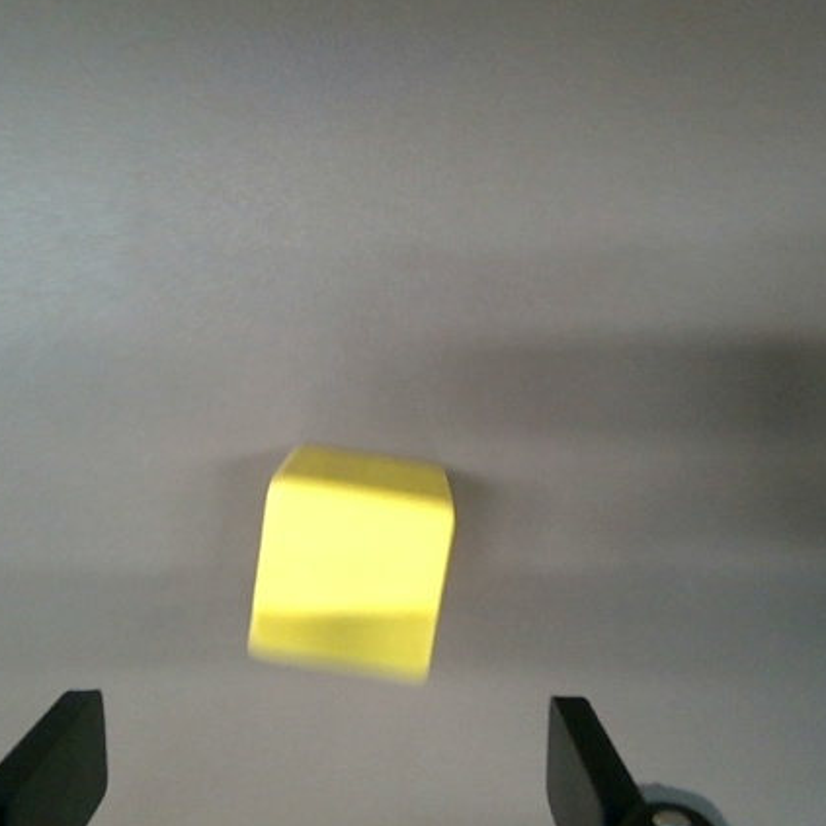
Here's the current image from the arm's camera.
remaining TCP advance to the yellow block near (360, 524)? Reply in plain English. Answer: Depth-wise, along the approach, the yellow block near (360, 524) lies in front of the fingers by 0.034 m.
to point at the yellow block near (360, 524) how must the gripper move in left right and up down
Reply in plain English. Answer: For a straight-on approach to the yellow block near (360, 524), shift the end effector 0.005 m to the right and 0.035 m up.
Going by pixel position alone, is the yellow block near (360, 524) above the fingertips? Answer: Yes.
